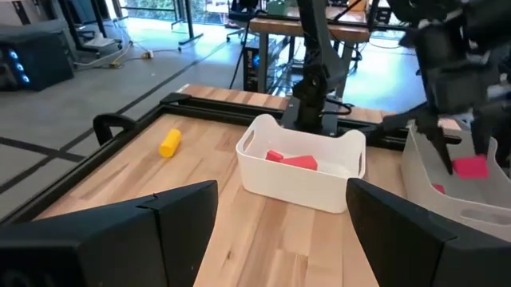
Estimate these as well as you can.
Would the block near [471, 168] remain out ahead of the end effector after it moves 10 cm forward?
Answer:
Yes
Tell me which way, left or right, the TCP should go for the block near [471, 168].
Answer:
right
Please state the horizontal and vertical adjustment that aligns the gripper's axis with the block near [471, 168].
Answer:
27.6 cm to the right / 9.1 cm down
